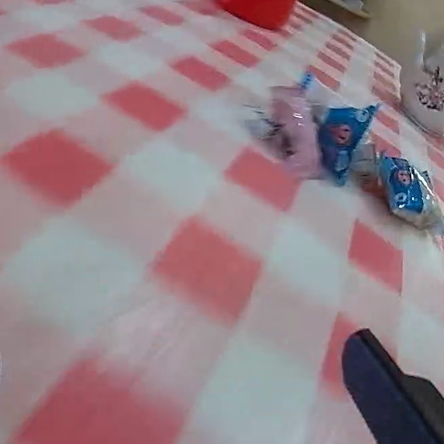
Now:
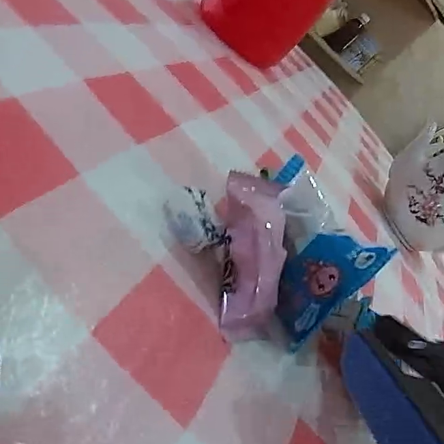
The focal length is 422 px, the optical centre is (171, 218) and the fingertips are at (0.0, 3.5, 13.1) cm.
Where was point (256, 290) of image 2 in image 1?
[306, 150]
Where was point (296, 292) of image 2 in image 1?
[329, 146]
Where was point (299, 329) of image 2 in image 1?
[339, 169]
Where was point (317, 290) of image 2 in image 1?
[340, 141]
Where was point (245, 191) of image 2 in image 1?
[285, 96]
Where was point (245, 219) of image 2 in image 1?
[287, 112]
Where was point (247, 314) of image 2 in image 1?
[305, 163]
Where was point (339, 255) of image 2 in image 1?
[346, 117]
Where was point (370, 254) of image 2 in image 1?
[364, 111]
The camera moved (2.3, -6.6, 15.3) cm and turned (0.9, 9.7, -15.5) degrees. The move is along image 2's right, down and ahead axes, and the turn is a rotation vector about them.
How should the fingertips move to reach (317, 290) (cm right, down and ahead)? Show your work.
In image 1: (340, 141)
Lens distortion: too large to triangulate
Depth ≈ 20.9 cm
Right of the camera ≈ 7.6 cm
Down from the camera ≈ 3.8 cm
Offset = (right, down, depth) - fingertips = (7.6, 3.8, 20.9) - (0.0, 3.5, 13.1) = (7.6, 0.3, 7.8) cm
Is that point where the fingertips would close? no
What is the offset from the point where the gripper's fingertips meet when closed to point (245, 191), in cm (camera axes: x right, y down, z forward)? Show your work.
In image 1: (285, 96)
Lens distortion: too large to triangulate
Depth ≈ 20.1 cm
Right of the camera = (x - centre x) · depth / focal length = (245 - 171) · 20.1 / 422 = 3.5 cm
Down from the camera = (y - centre y) · depth / focal length = (191 - 218) · 20.1 / 422 = -1.3 cm
Offset = (right, down, depth) - fingertips = (3.5, -1.3, 20.1) - (0.0, 3.5, 13.1) = (3.5, -4.8, 7.0) cm
Is that point where the fingertips would close? no
